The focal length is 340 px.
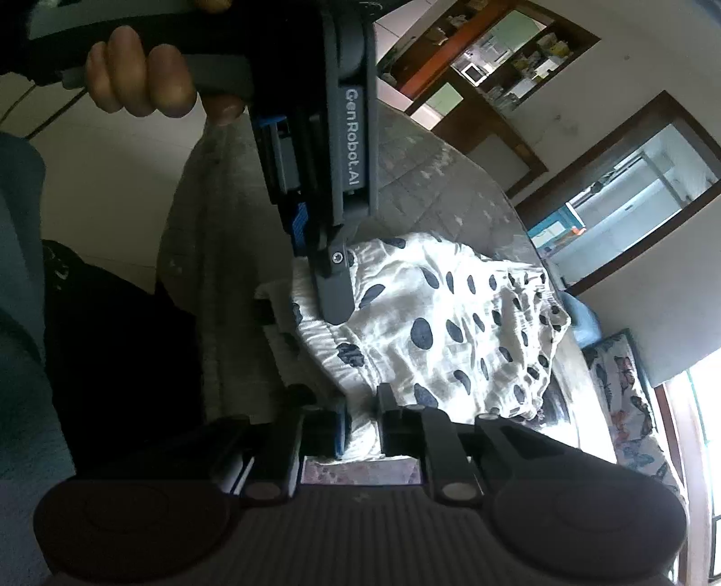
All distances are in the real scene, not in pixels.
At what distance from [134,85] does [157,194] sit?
1.115 meters

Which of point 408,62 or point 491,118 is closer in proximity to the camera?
point 491,118

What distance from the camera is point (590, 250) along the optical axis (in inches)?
140.94

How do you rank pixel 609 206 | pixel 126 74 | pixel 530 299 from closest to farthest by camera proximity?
pixel 126 74 < pixel 530 299 < pixel 609 206

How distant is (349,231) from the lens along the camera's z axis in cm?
12.9

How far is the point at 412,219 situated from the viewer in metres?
0.356

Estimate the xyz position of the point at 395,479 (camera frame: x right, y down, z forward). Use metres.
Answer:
(0.021, 0.099, 0.184)

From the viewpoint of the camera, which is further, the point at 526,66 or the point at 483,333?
the point at 526,66

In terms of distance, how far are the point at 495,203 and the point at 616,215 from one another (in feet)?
13.385

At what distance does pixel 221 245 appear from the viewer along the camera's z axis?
0.190 m

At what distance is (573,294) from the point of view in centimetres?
194.8

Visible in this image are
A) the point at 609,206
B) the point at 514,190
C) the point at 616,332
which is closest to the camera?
the point at 616,332

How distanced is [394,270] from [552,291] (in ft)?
1.800

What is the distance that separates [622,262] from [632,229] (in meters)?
2.390

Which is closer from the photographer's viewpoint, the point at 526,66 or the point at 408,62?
the point at 526,66

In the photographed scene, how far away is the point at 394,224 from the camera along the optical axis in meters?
0.326

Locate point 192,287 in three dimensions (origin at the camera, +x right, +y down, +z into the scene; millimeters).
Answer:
(-94, -15, 171)

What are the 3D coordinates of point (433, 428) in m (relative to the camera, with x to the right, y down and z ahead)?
(0.019, 0.031, 0.085)

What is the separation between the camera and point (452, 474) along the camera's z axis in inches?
2.42

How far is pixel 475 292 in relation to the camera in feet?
1.142

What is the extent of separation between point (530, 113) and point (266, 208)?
298.5cm

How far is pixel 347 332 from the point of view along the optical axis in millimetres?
172

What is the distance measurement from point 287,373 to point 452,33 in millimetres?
4855
